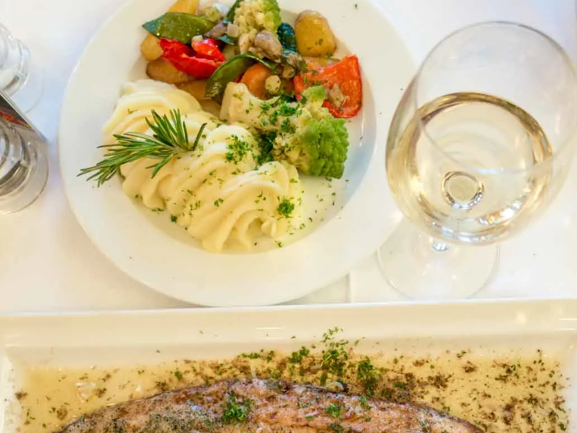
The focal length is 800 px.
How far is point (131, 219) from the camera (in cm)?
49.8
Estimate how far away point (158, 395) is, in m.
0.491
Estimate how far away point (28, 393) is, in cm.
49.8
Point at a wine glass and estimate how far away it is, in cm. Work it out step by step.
Position in the image: (476, 154)
Edges: (416, 298), (528, 28)
Apparent size = sqrt((528 - 416)^2 + (298 - 28)^2) = 292 px
Physical size ≈ 15.3 cm
Depth = focal length * physical size / apparent size = 800 * 15.3 / 292 = 41.9 cm
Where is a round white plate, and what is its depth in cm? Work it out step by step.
Position in the image: (165, 237)
Edges: (106, 254), (388, 22)
Apparent size = sqrt((388 - 106)^2 + (254 - 22)^2) = 365 px
Physical size ≈ 22.9 cm
Depth = focal length * physical size / apparent size = 800 * 22.9 / 365 = 50.2 cm
